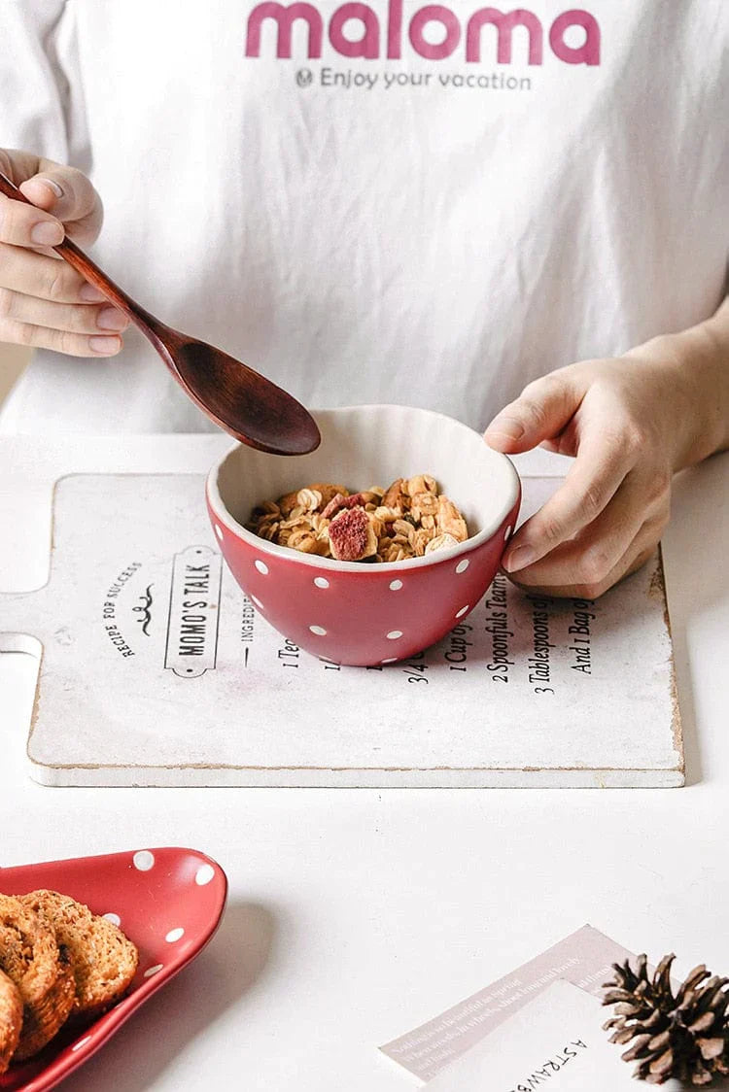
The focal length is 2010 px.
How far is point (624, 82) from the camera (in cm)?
93.4
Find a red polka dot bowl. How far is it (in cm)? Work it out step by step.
Position in the image: (353, 587)
Endpoints: (230, 569), (519, 493)
Apparent size = sqrt((519 - 230)^2 + (569 - 493)^2) = 299 px
Physical size: about 11.8 cm
Distance from the camera = focal length * physical size / apparent size = 2010 * 11.8 / 299 = 79.3 cm
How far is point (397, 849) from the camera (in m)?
0.740
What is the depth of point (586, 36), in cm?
93.0
